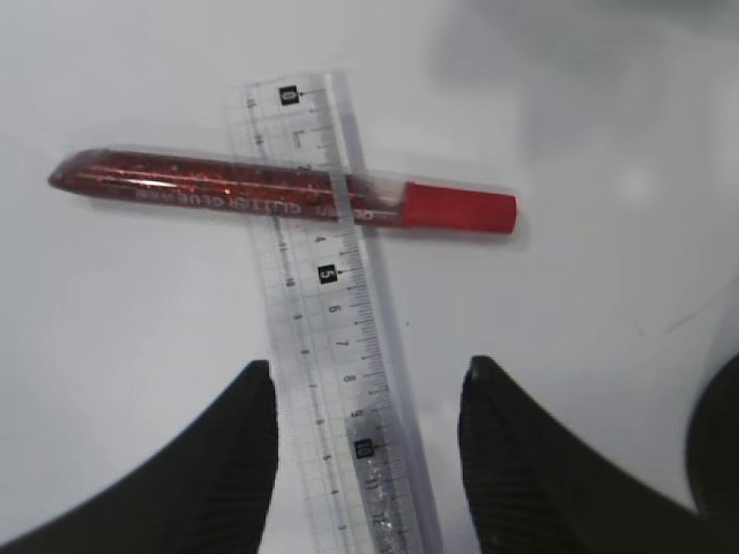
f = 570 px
**Question:** Aligning with the red glitter glue at (278, 196). Lateral correction? Vertical correction? Report lengths in centimetres. Leave out the unit. Use signs: + is right and down.
**Answer:** [-2.3, -2.2]

